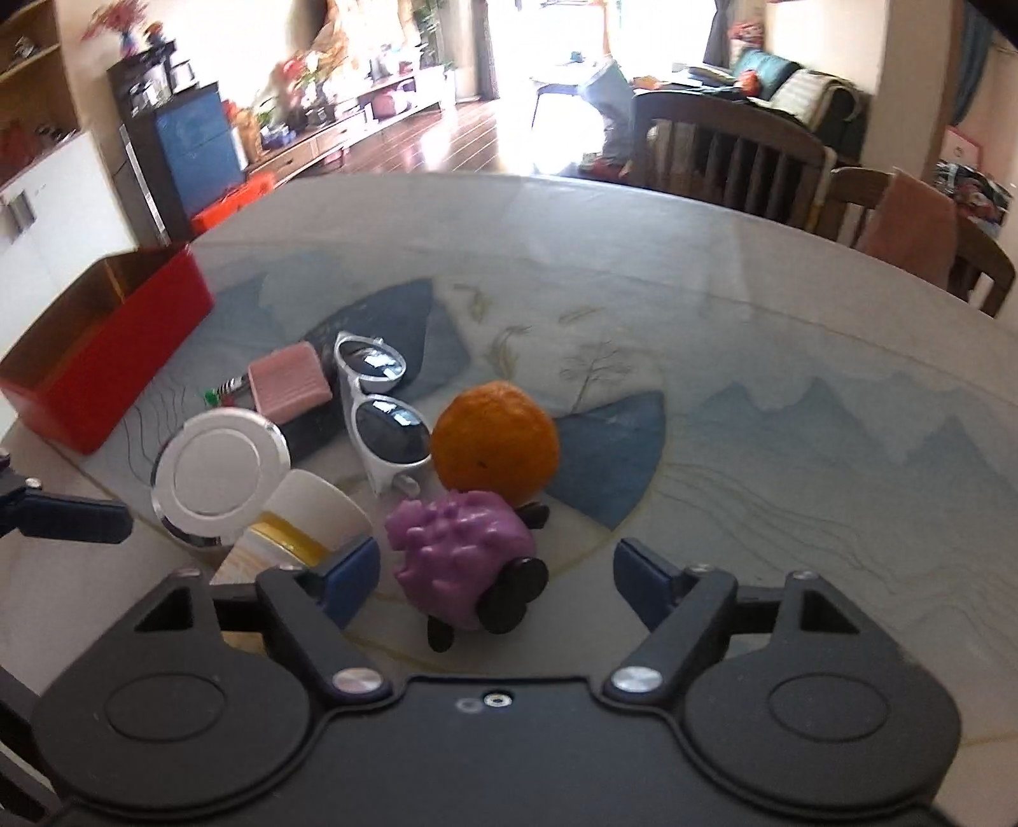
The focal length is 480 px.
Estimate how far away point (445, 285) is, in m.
0.335
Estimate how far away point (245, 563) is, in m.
0.155
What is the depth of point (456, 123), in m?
3.306
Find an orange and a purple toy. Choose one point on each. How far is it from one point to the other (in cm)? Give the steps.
Orange: at (495, 439), depth ≈ 18.3 cm
Purple toy: at (460, 562), depth ≈ 15.5 cm
Offset across the image ≈ 4.2 cm
Depth offset = 18.3 - 15.5 = 2.8 cm
Distance = √(offset across the image² + depth offset²) = √(4.2² + 2.8²) = 5.0 cm
